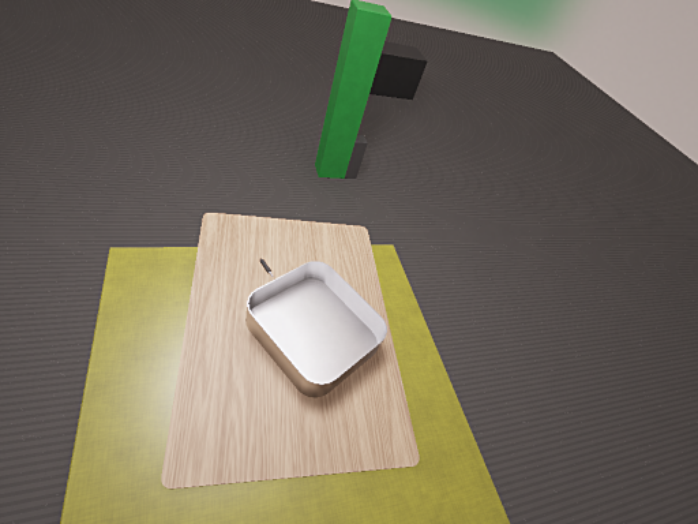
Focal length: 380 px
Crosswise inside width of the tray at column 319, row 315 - 19.4 cm
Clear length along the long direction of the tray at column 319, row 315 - 21.8 cm
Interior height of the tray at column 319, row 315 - 5.5 cm
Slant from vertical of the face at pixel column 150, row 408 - 90 deg
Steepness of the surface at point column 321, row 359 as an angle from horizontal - 0 deg
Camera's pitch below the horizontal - 46 deg
